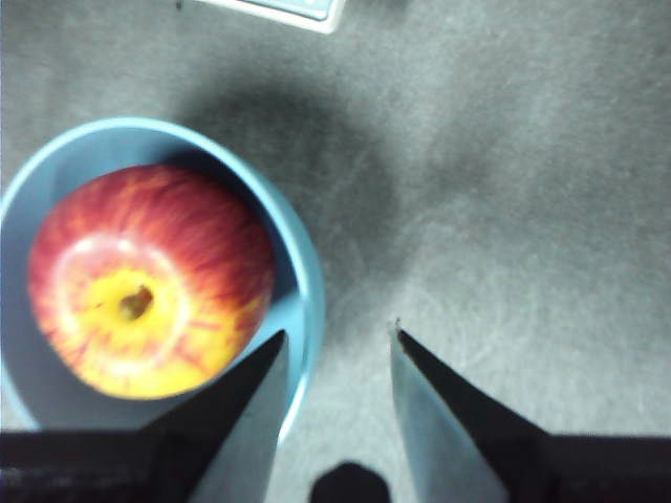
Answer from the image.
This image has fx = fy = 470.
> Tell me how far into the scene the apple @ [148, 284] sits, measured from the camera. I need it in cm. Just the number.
13.6
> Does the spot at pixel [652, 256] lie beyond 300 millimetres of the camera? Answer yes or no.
no
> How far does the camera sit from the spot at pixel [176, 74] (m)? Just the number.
0.194
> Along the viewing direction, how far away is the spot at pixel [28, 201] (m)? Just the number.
0.161
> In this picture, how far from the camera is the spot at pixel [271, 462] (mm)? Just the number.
110
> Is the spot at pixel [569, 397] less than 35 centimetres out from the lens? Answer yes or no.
yes
